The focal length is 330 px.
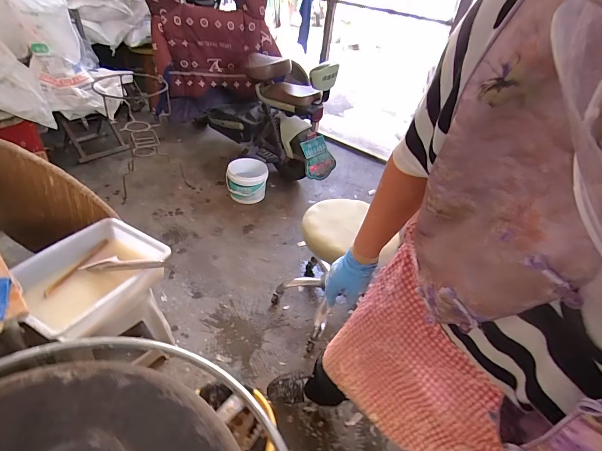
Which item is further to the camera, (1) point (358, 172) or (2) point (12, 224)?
(1) point (358, 172)

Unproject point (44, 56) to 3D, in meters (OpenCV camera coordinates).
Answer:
(-1.361, -0.898, 1.748)

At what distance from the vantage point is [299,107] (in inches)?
67.75

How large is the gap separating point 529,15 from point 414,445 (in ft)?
2.138

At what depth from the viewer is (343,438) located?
102.7 centimetres

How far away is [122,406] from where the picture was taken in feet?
1.675

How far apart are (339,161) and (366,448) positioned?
5.955 feet

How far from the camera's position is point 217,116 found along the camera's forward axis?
226.3cm

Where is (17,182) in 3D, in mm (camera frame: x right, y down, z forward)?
(-912, -139, 1062)

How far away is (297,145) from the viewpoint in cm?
193.6

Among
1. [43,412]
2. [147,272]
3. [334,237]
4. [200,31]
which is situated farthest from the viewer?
[200,31]

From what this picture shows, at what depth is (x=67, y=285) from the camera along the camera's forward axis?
93.0cm

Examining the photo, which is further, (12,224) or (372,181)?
(372,181)

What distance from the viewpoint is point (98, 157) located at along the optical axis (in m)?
2.190

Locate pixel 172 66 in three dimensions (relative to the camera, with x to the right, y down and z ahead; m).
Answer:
(-0.781, -0.969, 2.003)

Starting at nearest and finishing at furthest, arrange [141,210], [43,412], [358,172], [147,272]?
[43,412] < [147,272] < [141,210] < [358,172]

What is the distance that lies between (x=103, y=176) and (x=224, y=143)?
79.4 cm

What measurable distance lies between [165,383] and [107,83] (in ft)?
6.648

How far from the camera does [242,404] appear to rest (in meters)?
0.574

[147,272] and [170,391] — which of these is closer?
[170,391]

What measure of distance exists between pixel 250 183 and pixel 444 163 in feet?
5.482

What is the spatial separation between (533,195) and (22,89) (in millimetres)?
2255

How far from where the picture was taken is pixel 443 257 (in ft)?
0.998
